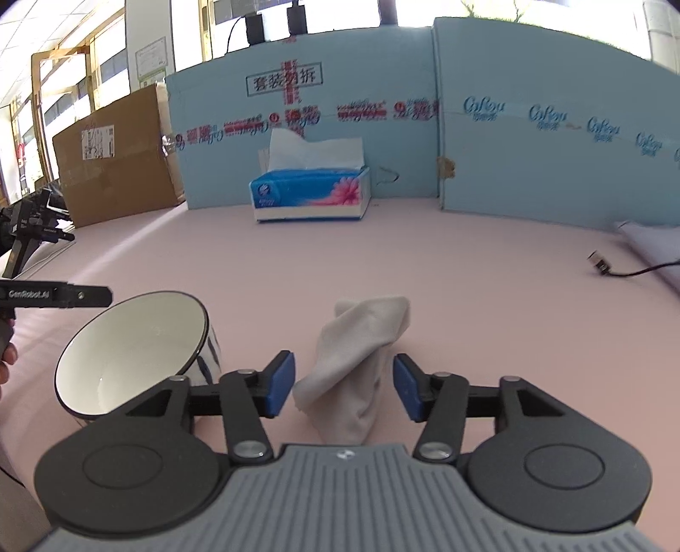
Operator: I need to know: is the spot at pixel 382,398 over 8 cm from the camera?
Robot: Yes.
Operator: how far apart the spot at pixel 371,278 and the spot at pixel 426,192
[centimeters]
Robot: 30.6 cm.
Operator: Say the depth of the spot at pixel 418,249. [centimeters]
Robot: 39.8 cm.
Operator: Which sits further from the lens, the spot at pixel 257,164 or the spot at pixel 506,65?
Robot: The spot at pixel 257,164.
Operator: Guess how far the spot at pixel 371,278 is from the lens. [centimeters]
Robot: 34.6 cm.
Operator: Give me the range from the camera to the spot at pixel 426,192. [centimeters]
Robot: 57.1 cm.
